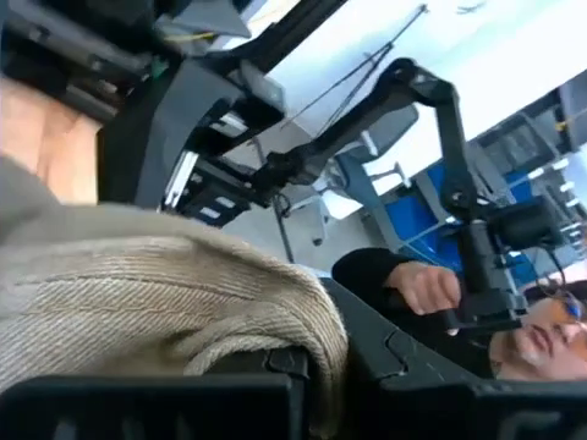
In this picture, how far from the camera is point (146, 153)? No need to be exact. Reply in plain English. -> From the viewpoint of this photo, point (146, 153) is 0.14 m away.
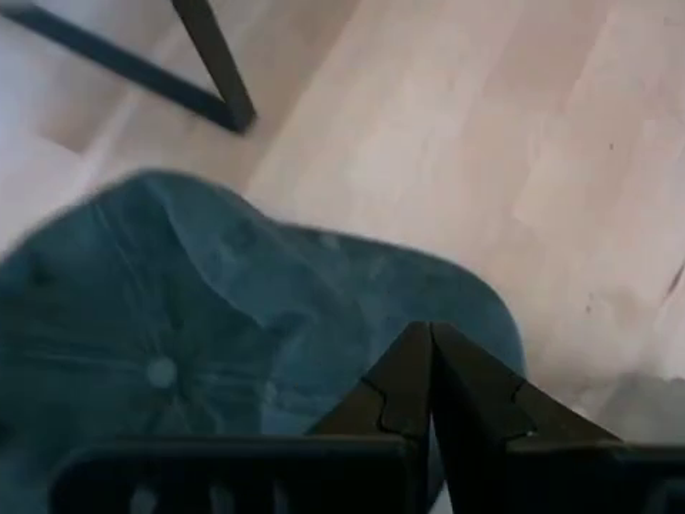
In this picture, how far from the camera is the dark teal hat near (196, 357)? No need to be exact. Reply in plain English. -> From the viewpoint of this photo, the dark teal hat near (196, 357) is 0.22 m away.
